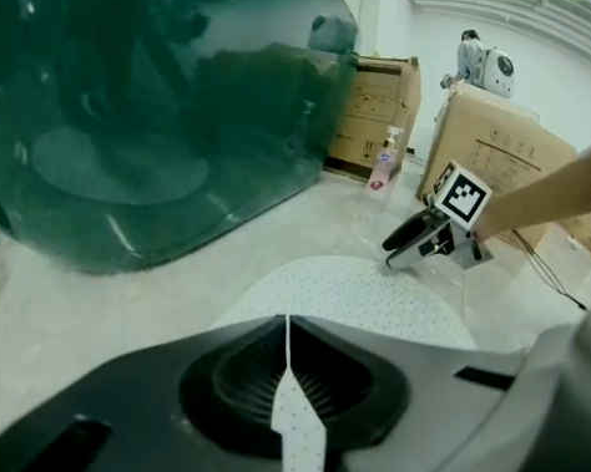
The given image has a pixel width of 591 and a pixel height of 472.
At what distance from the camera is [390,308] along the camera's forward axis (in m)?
0.263

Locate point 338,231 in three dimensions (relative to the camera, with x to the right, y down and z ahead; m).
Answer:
(0.102, -0.011, 0.441)

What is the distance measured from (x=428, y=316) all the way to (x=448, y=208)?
0.165 meters

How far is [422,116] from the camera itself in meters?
2.260

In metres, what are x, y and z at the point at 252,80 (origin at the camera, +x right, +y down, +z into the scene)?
(-0.057, -0.212, 0.206)

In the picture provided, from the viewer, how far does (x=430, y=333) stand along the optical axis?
8.86 inches

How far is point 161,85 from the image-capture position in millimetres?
123

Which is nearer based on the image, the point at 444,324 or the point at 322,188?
the point at 444,324

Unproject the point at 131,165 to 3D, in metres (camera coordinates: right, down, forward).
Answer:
(-0.166, -0.070, 0.145)

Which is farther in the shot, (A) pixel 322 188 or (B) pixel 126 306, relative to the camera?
(A) pixel 322 188

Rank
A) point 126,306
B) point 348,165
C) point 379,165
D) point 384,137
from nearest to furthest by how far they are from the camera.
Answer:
1. point 126,306
2. point 379,165
3. point 384,137
4. point 348,165

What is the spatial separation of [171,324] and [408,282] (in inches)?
14.99

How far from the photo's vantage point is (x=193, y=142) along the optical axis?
7.64 inches

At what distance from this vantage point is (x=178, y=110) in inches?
6.05

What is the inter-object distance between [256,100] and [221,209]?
18.7cm

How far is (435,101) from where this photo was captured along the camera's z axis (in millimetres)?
2030

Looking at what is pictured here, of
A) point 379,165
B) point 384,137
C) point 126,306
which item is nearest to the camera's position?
point 126,306

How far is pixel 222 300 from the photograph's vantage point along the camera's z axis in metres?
0.252

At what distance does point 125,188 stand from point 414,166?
1.996 m

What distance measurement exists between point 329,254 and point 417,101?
949mm

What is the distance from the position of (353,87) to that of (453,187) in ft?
2.216

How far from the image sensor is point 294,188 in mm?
531

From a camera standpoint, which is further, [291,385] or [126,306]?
[126,306]
